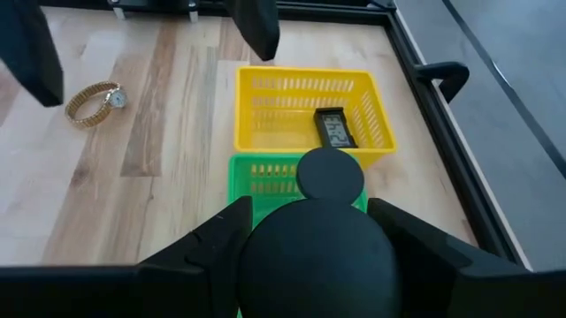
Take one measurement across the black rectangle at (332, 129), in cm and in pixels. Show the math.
Physical size: about 3.6 cm
Edges: (318, 133), (347, 125)
Size in the image = sqrt((347 - 318)^2 + (133 - 125)^2) = 30 px
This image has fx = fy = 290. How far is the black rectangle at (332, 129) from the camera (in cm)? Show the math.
Depth = focal length * physical size / size in the image = 290 * 3.6 / 30 = 34.8 cm
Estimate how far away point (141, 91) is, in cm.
35.1
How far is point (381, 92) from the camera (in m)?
0.396
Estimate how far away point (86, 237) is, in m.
0.252
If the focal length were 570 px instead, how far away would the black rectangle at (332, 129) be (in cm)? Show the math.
Depth = focal length * physical size / size in the image = 570 * 3.6 / 30 = 68.4 cm
